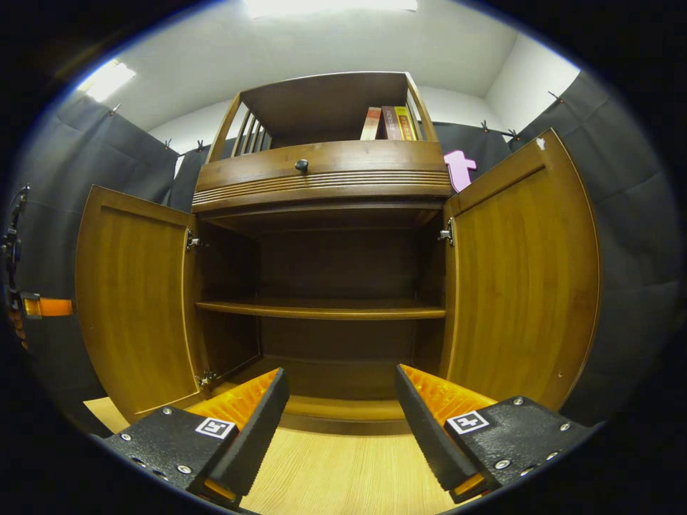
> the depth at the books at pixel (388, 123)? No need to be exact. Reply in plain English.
61 centimetres, roughly.
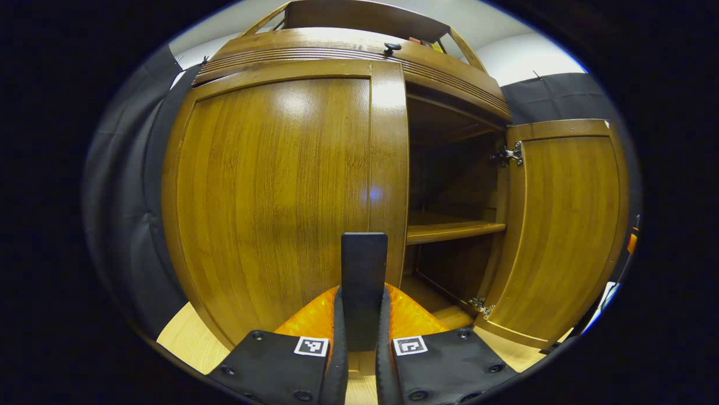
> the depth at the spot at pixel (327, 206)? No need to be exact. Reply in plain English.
17 centimetres, roughly.
